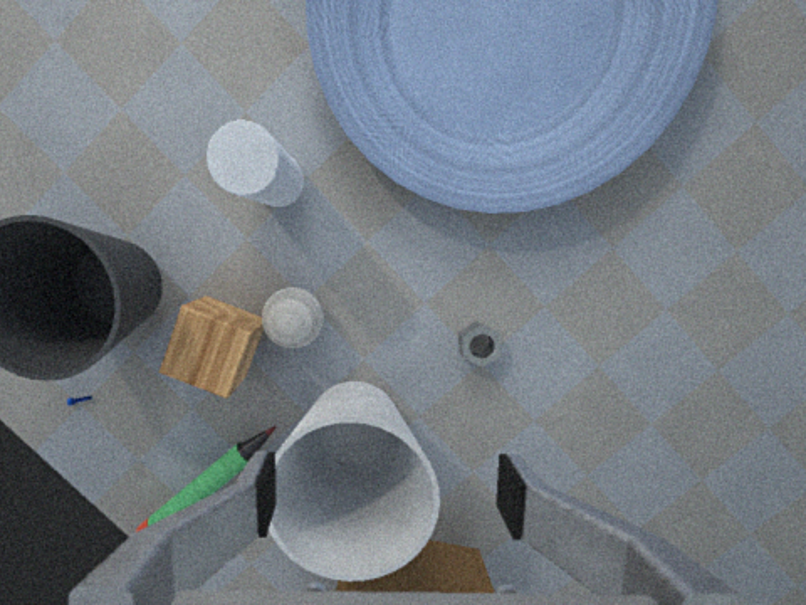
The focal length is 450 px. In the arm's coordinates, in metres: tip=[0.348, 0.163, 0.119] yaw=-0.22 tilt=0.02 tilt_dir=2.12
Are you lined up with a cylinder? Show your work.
Cylinder: at (254, 165)
Spot straight below the gripper: (374, 345)
Error right in the image ≈ -0.061 m
Error up in the image ≈ 0.109 m
Image right, in the arm's axes = (cos(yaw), sin(yaw)) = (cos(-0.22), sin(-0.22)) = (0.976, -0.218)
Image up, in the arm's axes = (-sin(yaw), cos(yaw)) = (0.218, 0.976)
Move = error right × image right + error up × image up = -0.061 × (0.976, -0.218) + 0.109 × (0.218, 0.976) = (-0.036, 0.120) m
New position = tip + move = (0.348, 0.163) + (-0.036, 0.120) = (0.312, 0.283) m
Distance to move = √((-0.036)² + 0.120²) = 0.125 m
Lined up (within 0.02 m)? 0.125 ≥ 0.02, so no
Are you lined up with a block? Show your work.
Block: at (212, 345)
Spot straight below the gripper: (374, 345)
Error right in the image ≈ -0.100 m
Error up in the image ≈ 0.010 m
Image right, in the arm's axes = (cos(yaw), sin(yaw)) = (cos(-0.22), sin(-0.22)) = (0.976, -0.218)
Image up, in the arm's axes = (-sin(yaw), cos(yaw)) = (0.218, 0.976)
Move = error right × image right + error up × image up = -0.100 × (0.976, -0.218) + 0.010 × (0.218, 0.976) = (-0.095, 0.032) m
New position = tip + move = (0.348, 0.163) + (-0.095, 0.032) = (0.253, 0.195) m
Distance to move = √((-0.095)² + 0.032²) = 0.100 m
Lined up (within 0.02 m)? 0.100 ≥ 0.02, so no
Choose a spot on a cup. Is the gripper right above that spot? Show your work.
Cup: at (353, 488)
Spot straight below the gripper: (374, 345)
Error right in the image ≈ -0.013 m
Error up in the image ≈ -0.091 m
Image right, in the arm's axes = (cos(yaw), sin(yaw)) = (cos(-0.22), sin(-0.22)) = (0.976, -0.218)
Image up, in the arm's axes = (-sin(yaw), cos(yaw)) = (0.218, 0.976)
Move = error right × image right + error up × image up = -0.013 × (0.976, -0.218) + (-0.091) × (0.218, 0.976) = (-0.033, -0.086) m
New position = tip + move = (0.348, 0.163) + (-0.033, -0.086) = (0.315, 0.077) m
Distance to move = √((-0.033)² + (-0.086)²) = 0.092 m
Lined up (within 0.02 m)? 0.092 ≥ 0.02, so no
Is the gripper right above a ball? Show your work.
Ball: at (293, 318)
Spot straight below the gripper: (374, 345)
Error right in the image ≈ -0.052 m
Error up in the image ≈ 0.026 m
Image right, in the arm's axes = (cos(yaw), sin(yaw)) = (cos(-0.22), sin(-0.22)) = (0.976, -0.218)
Image up, in the arm's axes = (-sin(yaw), cos(yaw)) = (0.218, 0.976)
Move = error right × image right + error up × image up = -0.052 × (0.976, -0.218) + 0.026 × (0.218, 0.976) = (-0.045, 0.037) m
New position = tip + move = (0.348, 0.163) + (-0.045, 0.037) = (0.303, 0.200) m
Distance to move = √((-0.045)² + 0.037²) = 0.058 m
Lined up (within 0.02 m)? 0.058 ≥ 0.02, so no
